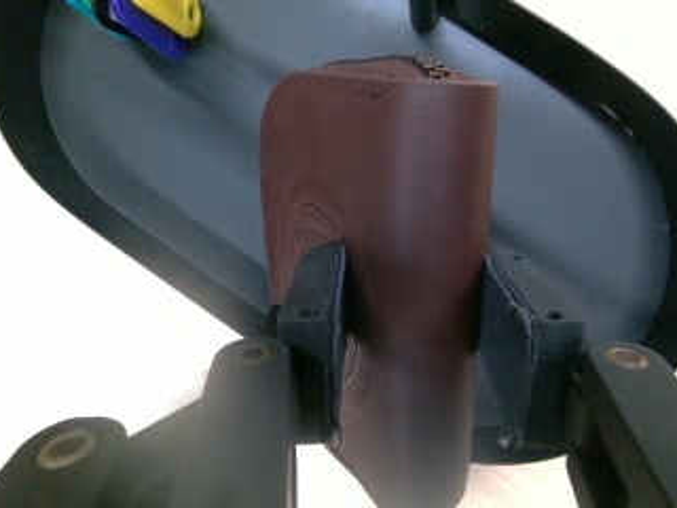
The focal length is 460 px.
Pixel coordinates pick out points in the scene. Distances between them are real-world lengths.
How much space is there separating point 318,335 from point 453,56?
0.15m

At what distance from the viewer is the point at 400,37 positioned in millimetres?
185

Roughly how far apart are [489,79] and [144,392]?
201 mm

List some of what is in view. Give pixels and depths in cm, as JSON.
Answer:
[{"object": "tray", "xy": [576, 180], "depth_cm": 17.6}]

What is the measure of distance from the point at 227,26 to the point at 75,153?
0.292 ft

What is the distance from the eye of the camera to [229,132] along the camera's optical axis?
7.87 inches

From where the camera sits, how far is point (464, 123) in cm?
8.2

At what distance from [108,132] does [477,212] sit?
0.18 meters

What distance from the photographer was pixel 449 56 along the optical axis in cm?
18.2

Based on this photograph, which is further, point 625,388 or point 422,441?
point 422,441

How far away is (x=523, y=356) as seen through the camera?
0.247 feet

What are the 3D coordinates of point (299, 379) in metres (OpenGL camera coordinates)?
(-0.006, -0.021, -0.076)

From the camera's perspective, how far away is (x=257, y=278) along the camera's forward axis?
0.20 m

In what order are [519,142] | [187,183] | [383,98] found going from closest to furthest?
[383,98], [519,142], [187,183]

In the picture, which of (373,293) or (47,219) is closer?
(373,293)

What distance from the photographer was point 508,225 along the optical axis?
0.18m

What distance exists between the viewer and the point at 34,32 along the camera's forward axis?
20.6 cm

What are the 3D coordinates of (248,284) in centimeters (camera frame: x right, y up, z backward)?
(-3.9, -1.3, -20.3)
